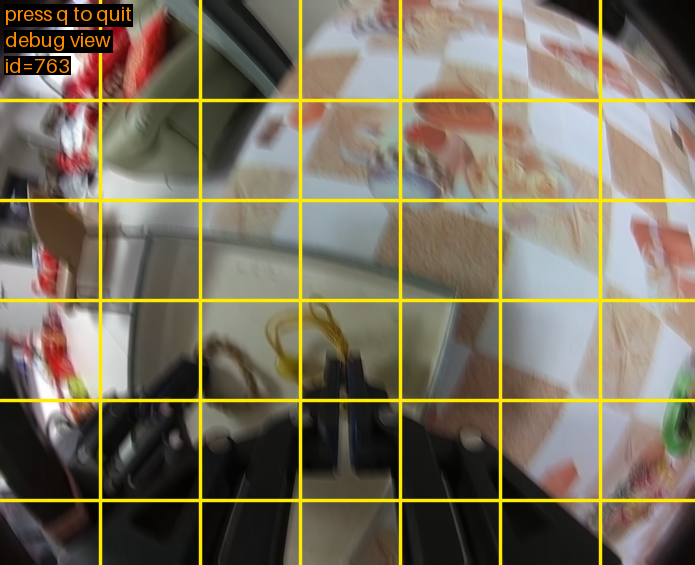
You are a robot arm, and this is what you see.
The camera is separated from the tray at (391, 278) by 109 mm.
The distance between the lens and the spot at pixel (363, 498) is 127 mm.
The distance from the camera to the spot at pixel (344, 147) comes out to 150 mm.
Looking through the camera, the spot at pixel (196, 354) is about 168 mm away.
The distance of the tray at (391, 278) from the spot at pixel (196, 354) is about 145 mm.
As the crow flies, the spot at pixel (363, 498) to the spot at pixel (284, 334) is 111 mm.
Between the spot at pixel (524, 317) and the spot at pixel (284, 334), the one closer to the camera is the spot at pixel (524, 317).
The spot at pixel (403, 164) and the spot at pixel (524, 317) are 105 mm apart.
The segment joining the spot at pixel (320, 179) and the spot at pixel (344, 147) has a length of 26 mm.
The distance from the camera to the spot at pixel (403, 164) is 136 mm.
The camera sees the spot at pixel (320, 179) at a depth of 154 mm.
